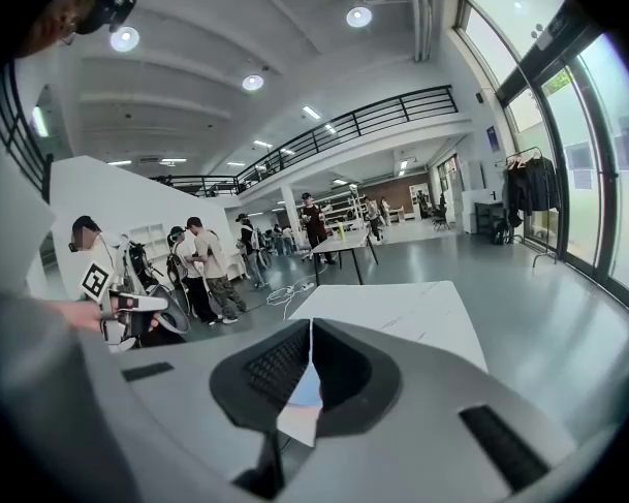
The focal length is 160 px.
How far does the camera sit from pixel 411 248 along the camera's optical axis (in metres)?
3.136

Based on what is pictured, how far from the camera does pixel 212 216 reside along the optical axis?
371.5cm

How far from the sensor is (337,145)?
11.454 ft

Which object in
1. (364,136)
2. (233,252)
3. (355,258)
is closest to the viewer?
(355,258)

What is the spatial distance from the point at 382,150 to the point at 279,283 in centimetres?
390.0

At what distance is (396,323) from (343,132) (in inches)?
185.14

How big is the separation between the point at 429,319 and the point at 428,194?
5924 mm

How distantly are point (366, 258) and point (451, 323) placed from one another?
3.040 metres

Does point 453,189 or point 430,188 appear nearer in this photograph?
point 453,189

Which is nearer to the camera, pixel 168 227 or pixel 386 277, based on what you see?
pixel 386 277

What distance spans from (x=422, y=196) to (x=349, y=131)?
3.316 m

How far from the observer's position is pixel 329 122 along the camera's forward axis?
346.7 cm

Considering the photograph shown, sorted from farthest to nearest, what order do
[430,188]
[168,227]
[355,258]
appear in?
1. [430,188]
2. [168,227]
3. [355,258]

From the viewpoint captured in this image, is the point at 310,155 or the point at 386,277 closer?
the point at 386,277

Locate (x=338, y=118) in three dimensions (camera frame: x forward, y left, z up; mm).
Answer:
(3321, -633, 3513)

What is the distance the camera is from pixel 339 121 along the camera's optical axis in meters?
3.511

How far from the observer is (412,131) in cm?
265.1

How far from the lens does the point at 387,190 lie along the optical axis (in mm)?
5224

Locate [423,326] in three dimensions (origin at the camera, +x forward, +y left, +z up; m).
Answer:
(0.424, -0.356, -0.249)

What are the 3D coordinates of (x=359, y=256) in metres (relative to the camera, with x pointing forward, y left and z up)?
(3.565, -1.059, -0.124)

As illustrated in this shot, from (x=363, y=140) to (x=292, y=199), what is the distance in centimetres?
265.6

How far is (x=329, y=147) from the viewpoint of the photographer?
3.648m

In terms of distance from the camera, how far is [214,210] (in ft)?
12.493
